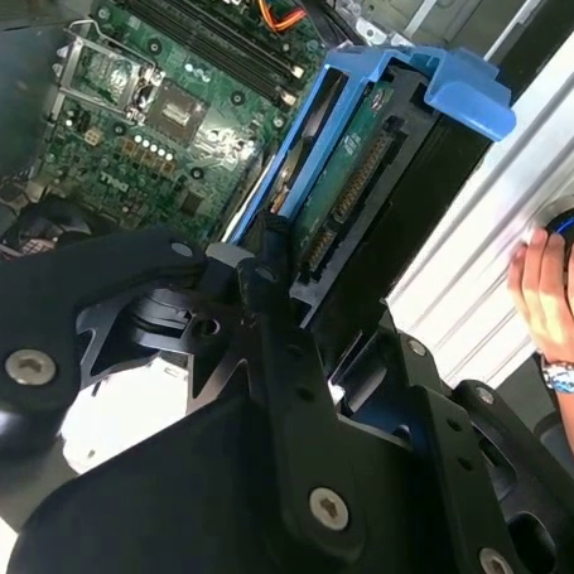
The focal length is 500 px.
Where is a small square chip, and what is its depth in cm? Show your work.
Position in the image: (177, 114)
Edge pixels: (154, 100), (198, 125)
Size in pixels = sqrt((198 - 154)^2 + (125 - 100)^2) = 51 px
True size ≈ 4.0 cm
Distance = focal length * true size / size in pixels = 500 * 4.0 / 51 = 39.2 cm
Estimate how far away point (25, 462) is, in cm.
6.6
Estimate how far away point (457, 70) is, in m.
0.106
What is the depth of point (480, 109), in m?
0.105
